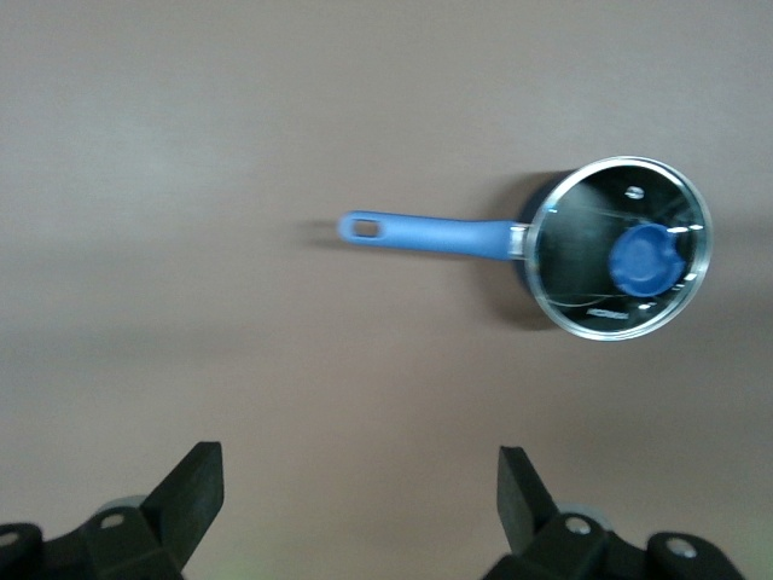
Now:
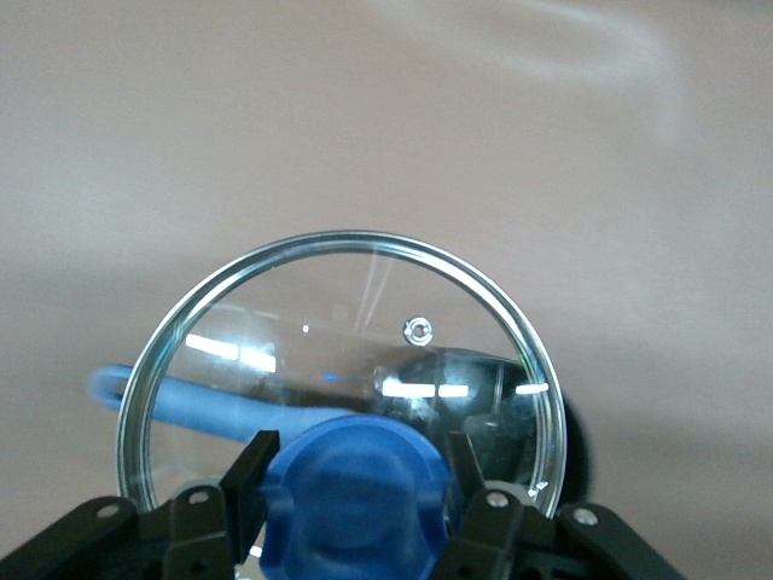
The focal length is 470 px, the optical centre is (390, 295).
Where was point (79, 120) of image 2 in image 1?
[248, 36]
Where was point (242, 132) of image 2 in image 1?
[379, 19]
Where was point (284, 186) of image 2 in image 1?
[422, 60]
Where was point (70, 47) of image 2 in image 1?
out of view
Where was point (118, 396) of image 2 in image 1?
[361, 234]
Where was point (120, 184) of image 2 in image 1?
[291, 84]
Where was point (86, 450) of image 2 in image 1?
[310, 298]
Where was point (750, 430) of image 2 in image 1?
out of view
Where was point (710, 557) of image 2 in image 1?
out of view
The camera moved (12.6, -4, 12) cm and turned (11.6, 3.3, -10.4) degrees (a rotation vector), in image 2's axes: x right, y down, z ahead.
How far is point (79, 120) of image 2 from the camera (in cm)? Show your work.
Match in image 1: (248, 36)
Lens distortion: small
Corrected for the turn = (248, 36) rotated by (-11.6, -3.3, 10.4) degrees = (270, 124)
Disparity in x = 270 - 79 = 191 px
Pixels from centre = 270 - 390 = -120 px
Depth = (focal length * move right - pixels from centre * move ahead) / disparity = (470 * 12.6 - (-120) * 12) / 191 = (5922 - (-1440)) / 191 = 7362 / 191 = 38.5 cm
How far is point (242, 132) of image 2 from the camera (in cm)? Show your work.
Match in image 1: (379, 19)
Lens distortion: small
Corrected for the turn = (379, 19) rotated by (-11.6, -3.3, 10.4) degrees = (392, 134)
Disparity in x = 392 - 242 = 150 px
Pixels from centre = 392 - 390 = 2 px
Depth = (focal length * move right - pixels from centre * move ahead) / disparity = (470 * 12.6 - 2 * 12) / 150 = (5922 - 24) / 150 = 5898 / 150 = 39.3 cm
